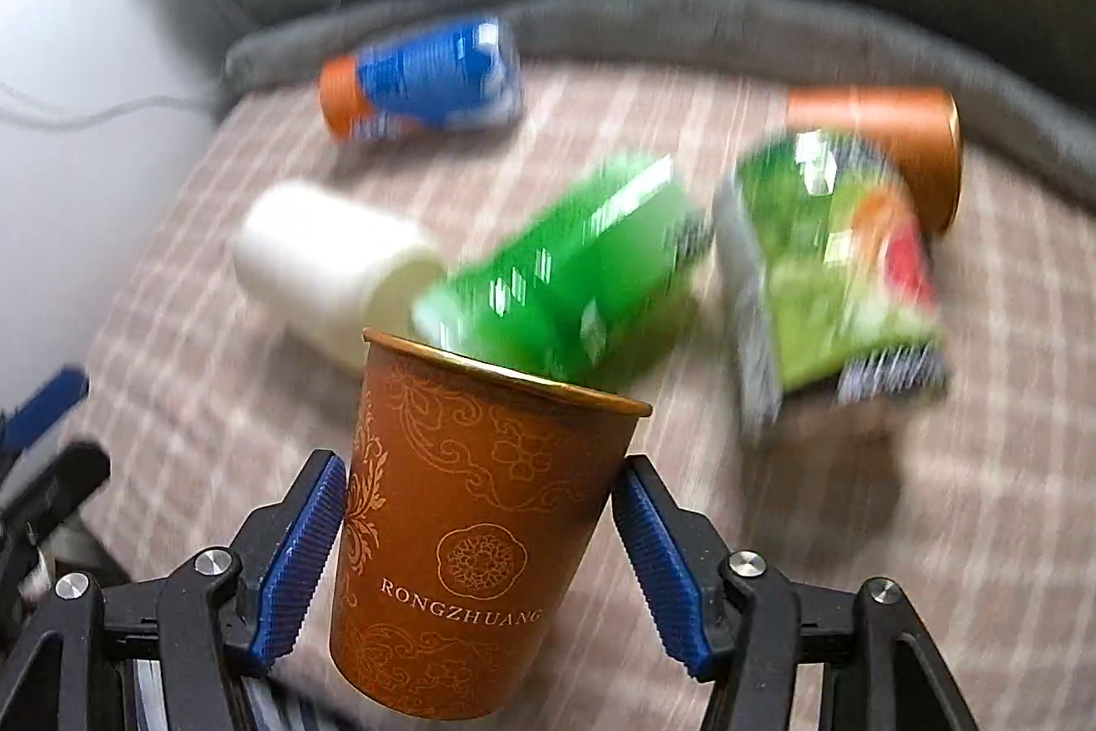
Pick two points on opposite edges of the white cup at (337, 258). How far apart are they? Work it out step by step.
Real size ≈ 6.8 cm
Endpoints: (298, 335), (365, 206)
Size in pixels = √((365 − 298)² + (335 − 206)²) = 145 px
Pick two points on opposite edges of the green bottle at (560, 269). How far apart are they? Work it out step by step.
Real size ≈ 5.6 cm
Endpoints: (529, 226), (614, 344)
Size in pixels = √((614 − 529)² + (344 − 226)²) = 145 px
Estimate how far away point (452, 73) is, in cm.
27.3
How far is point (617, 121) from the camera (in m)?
0.283
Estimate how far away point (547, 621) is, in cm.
10.3
